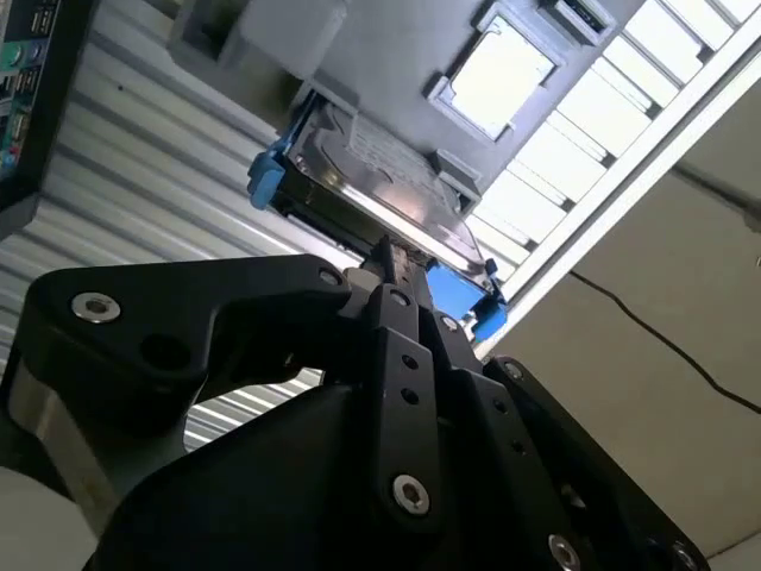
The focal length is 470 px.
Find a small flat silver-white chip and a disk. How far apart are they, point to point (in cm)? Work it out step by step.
Small flat silver-white chip: at (501, 76), depth ≈ 27.6 cm
Disk: at (381, 165), depth ≈ 21.7 cm
Difference across the image ≈ 9.8 cm
Depth difference = 27.6 - 21.7 = 5.9 cm
Total distance = √(difference across the image² + depth difference²) = √(9.8² + 5.9²) = 11.4 cm
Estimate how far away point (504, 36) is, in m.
0.27
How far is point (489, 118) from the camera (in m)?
0.29
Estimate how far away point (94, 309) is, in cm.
7.1
